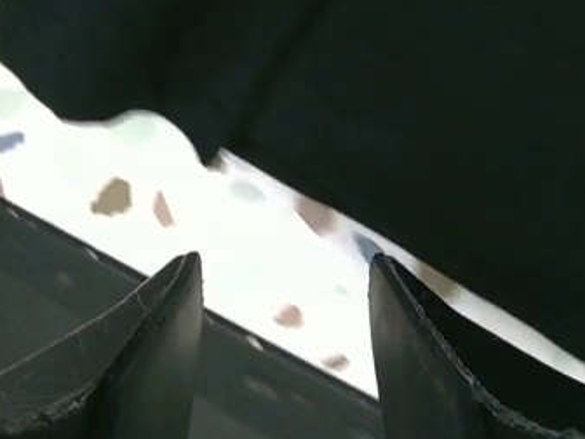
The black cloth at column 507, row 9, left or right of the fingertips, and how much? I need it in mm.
right 53 mm
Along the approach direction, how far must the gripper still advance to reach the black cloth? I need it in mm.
55 mm
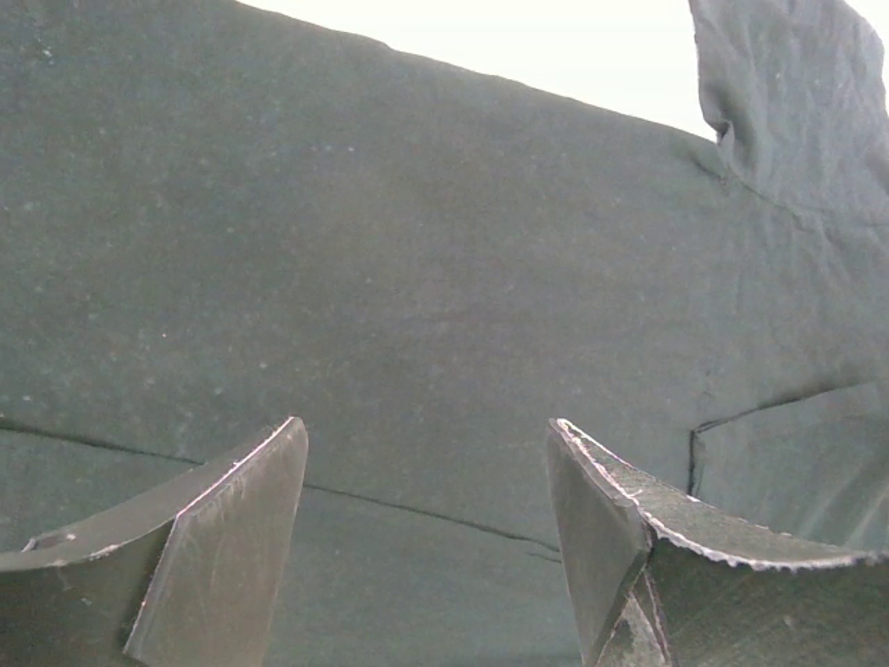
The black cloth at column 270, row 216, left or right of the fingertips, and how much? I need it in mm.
left 77 mm
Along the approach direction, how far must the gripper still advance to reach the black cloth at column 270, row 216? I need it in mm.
130 mm
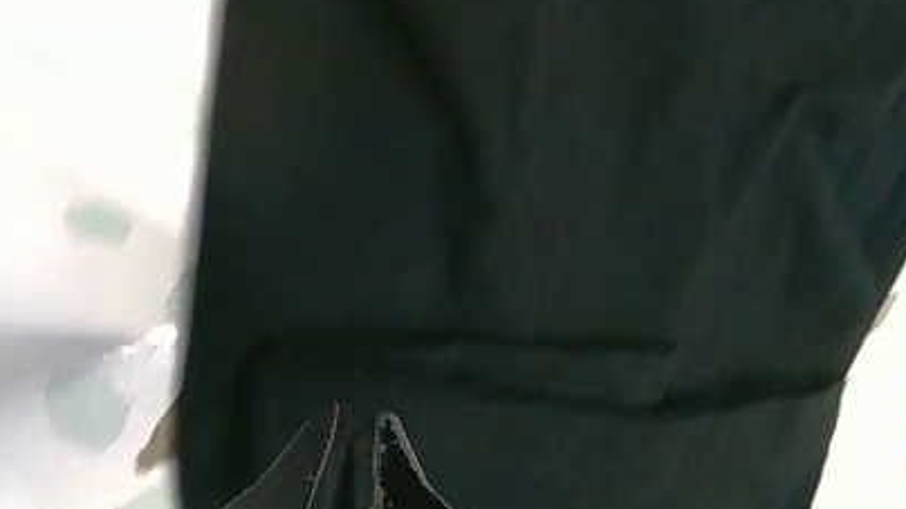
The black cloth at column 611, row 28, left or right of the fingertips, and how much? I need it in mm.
right 54 mm
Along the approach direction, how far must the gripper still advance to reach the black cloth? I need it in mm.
89 mm
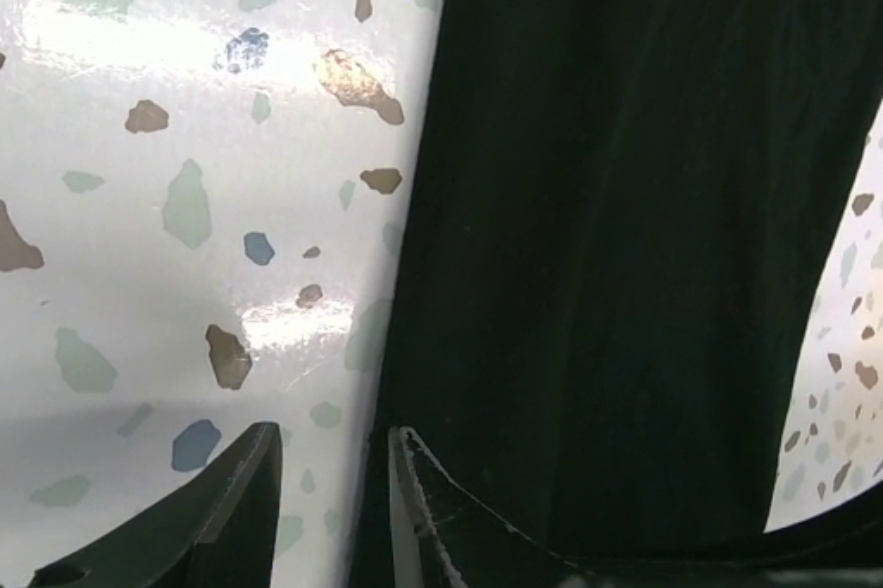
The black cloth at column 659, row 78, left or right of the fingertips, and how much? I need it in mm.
right 109 mm
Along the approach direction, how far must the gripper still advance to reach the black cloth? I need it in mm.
135 mm
